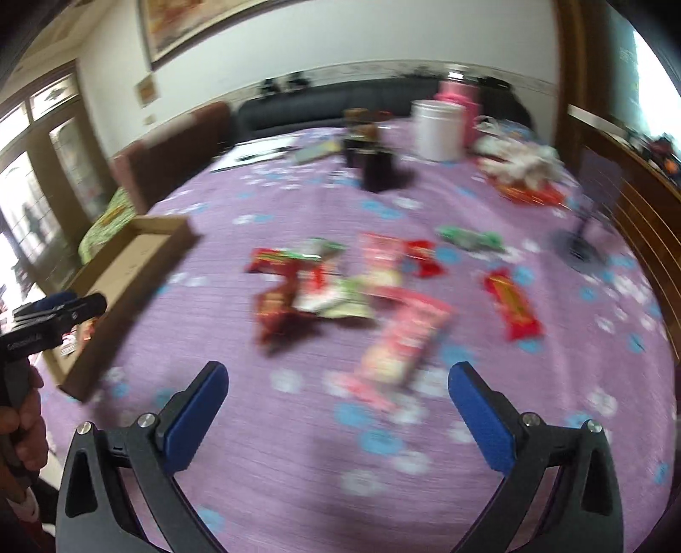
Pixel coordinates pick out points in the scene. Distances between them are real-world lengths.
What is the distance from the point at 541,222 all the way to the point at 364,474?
342 millimetres

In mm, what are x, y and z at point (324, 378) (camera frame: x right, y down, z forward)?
(-10, 65, 178)

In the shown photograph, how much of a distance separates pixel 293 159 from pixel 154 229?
12.00 inches

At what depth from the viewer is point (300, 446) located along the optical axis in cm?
14.5

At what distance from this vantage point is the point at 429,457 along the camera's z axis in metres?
0.128

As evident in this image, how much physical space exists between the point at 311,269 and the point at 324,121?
1.384 meters

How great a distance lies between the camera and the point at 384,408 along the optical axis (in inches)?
6.17

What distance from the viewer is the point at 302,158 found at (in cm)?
48.2

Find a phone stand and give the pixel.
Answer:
(592, 204)

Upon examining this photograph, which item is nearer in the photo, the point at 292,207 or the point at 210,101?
the point at 292,207

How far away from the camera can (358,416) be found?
155 mm

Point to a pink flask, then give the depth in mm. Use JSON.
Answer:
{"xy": [470, 113], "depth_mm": 380}

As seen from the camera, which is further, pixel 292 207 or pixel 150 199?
pixel 150 199

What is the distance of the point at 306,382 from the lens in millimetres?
177

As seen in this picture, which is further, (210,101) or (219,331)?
(210,101)

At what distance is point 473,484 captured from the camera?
0.108 meters

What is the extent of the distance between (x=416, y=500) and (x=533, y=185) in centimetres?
42.1

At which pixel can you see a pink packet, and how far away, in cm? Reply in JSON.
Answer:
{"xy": [404, 340], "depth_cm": 16.9}

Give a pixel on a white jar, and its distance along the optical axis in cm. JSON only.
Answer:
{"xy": [439, 128], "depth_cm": 35.6}

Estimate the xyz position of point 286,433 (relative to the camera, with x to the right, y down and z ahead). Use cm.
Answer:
(-3.5, 9.8, 15.2)

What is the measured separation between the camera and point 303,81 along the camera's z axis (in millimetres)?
1255
